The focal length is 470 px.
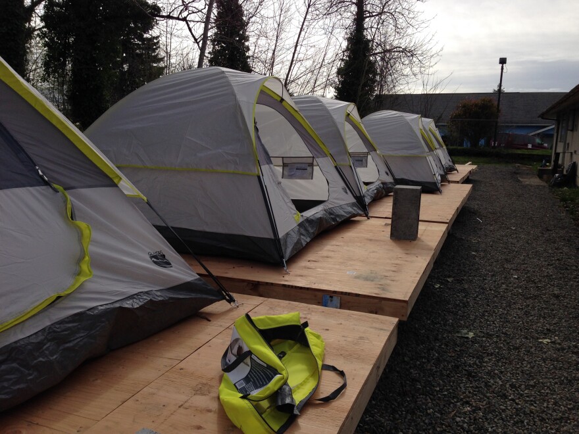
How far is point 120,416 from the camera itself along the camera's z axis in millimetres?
1960

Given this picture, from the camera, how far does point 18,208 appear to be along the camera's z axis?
2.27m

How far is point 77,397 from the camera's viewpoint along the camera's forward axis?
2.11 metres

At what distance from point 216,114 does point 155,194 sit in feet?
2.95

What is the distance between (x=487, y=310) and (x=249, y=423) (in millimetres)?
3184

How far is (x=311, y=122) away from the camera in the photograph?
24.6ft

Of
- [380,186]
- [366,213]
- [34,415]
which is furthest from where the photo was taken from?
[380,186]

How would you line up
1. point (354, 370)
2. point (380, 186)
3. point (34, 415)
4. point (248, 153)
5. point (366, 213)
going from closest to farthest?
point (34, 415) → point (354, 370) → point (248, 153) → point (366, 213) → point (380, 186)

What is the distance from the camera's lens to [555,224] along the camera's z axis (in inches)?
321

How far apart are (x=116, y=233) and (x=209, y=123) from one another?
70.7 inches

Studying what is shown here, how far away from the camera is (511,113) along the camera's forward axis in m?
35.9

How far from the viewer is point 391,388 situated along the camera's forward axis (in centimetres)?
313

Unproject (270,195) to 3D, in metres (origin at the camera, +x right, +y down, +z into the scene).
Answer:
(-0.16, -0.18, 4.03)

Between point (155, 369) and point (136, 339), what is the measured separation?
329mm

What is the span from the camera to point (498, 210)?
9.64 metres

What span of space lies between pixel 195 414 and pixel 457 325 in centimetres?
277

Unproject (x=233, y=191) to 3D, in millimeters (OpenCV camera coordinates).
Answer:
(-478, -215, 4035)

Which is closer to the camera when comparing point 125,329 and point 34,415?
point 34,415

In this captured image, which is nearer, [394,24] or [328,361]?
[328,361]

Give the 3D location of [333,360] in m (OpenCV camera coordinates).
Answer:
(0.23, 0.75, 2.46)

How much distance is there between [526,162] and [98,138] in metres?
22.6

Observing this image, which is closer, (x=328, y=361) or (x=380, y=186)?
(x=328, y=361)

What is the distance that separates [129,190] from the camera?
286 cm
